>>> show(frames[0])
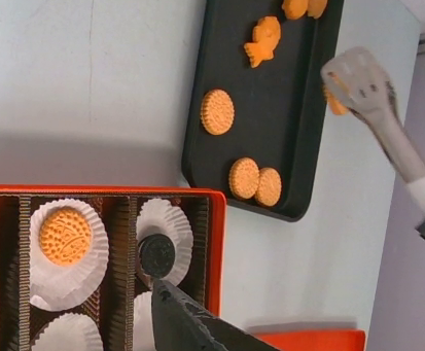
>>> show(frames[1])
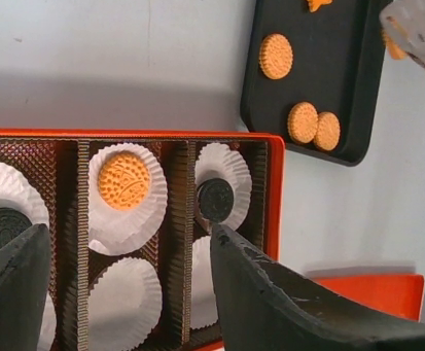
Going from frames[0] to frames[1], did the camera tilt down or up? down
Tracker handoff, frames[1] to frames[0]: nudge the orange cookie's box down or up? down
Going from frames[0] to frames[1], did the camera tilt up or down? down
